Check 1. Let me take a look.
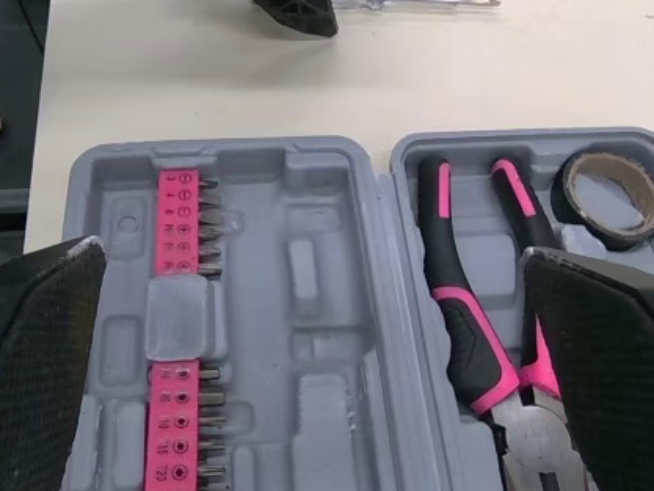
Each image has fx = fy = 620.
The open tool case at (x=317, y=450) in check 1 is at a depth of eight inches.
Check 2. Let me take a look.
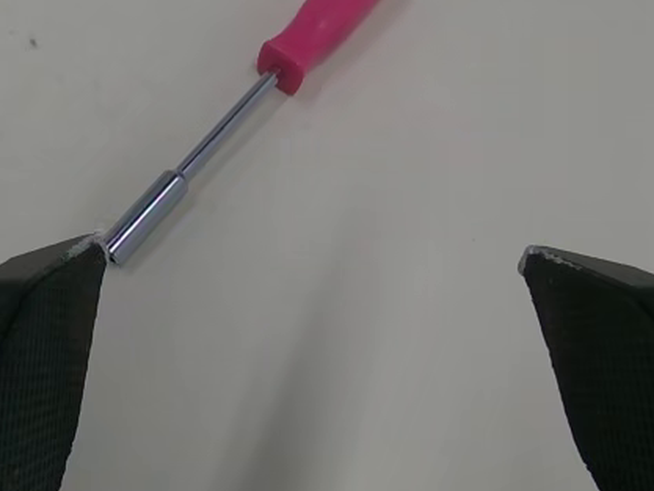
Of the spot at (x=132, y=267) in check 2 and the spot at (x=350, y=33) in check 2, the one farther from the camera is the spot at (x=350, y=33) in check 2.
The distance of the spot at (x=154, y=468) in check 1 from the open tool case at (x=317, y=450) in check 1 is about two inches.
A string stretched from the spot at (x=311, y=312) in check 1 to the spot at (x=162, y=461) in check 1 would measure three inches.
